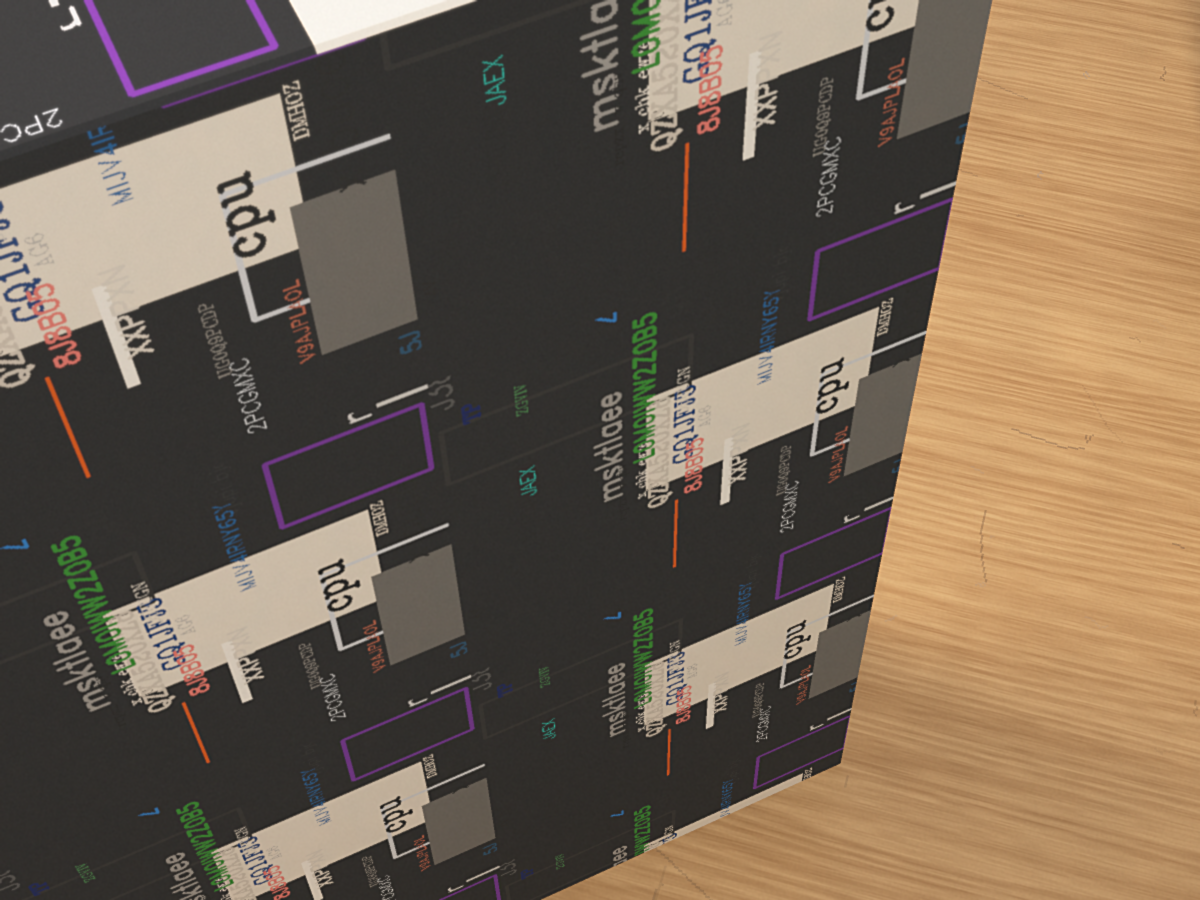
(1) Estimate, in the real 3D scene, the distance from the spot at [51, 834] to the spot at [609, 220].
A. 6.3 in B. 22.6 in C. 14.8 in D. 9.6 in
Solution: A
(2) As seen in the photo, which lies farther from the camera: the spot at [1070, 4] or the spot at [609, 220]?
A. the spot at [609, 220] B. the spot at [1070, 4]
Solution: B
(3) Which of these two is further from the camera: the spot at [51, 834], the spot at [1195, 679]?
A. the spot at [1195, 679] B. the spot at [51, 834]
Solution: A
(4) Estimate, in the real 3D scene, the distance from the spot at [547, 57] to the spot at [1024, 501].
A. 23.0 in B. 12.9 in
Solution: B
(5) What distance is the spot at [1024, 501] from the camera at?
A. 57.8 in B. 35.6 in C. 21.9 in D. 94.1 in
Solution: C
